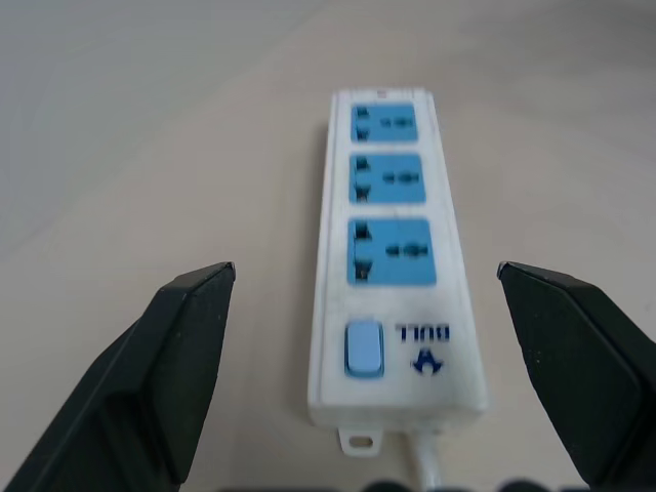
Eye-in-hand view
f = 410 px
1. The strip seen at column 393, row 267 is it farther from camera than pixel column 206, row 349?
yes
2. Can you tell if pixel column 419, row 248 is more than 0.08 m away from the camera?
yes
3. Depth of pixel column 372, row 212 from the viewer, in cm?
16 cm
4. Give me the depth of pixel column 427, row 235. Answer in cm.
15 cm
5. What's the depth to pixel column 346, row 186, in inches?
7 in
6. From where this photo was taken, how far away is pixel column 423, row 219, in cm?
16 cm
